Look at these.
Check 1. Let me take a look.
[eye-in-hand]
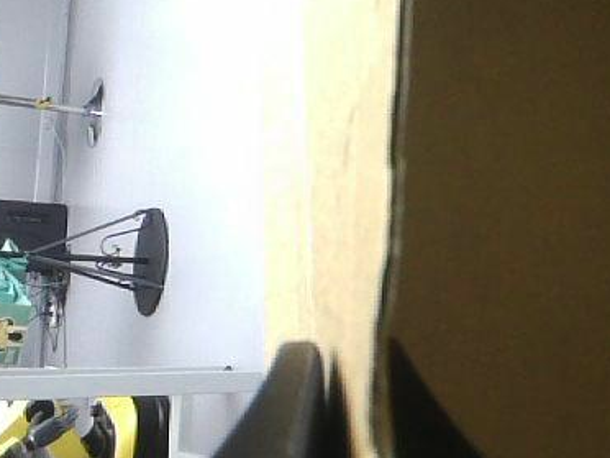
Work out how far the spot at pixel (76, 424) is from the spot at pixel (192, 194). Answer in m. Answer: About 0.92 metres
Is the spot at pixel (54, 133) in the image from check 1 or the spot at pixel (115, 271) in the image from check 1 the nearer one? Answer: The spot at pixel (115, 271) in the image from check 1
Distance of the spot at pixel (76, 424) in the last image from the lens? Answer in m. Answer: About 3.02 metres
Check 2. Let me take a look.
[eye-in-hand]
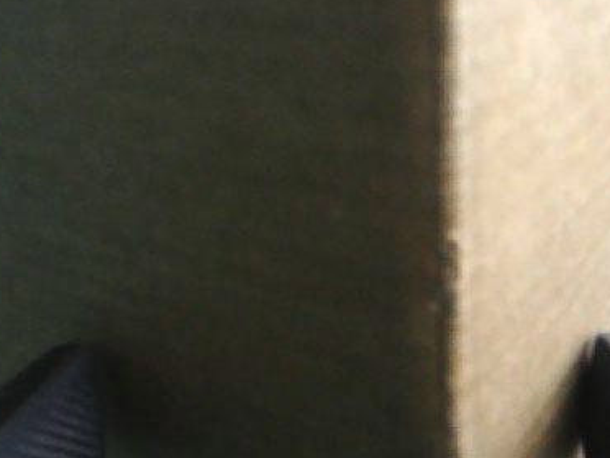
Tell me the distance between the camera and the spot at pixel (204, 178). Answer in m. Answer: About 0.09 metres
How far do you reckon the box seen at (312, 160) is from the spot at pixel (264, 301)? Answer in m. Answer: About 0.02 metres
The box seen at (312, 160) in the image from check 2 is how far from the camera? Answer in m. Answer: About 0.08 metres
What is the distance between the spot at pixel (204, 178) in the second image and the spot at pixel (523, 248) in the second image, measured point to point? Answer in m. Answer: About 0.04 metres
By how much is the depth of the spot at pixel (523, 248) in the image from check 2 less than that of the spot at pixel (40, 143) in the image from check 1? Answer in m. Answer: 4.43 metres
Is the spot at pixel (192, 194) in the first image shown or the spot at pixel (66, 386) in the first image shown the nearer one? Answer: The spot at pixel (66, 386) in the first image shown
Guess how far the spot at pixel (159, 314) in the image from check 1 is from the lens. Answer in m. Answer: About 3.15 metres
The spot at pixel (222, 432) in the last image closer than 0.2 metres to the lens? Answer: Yes
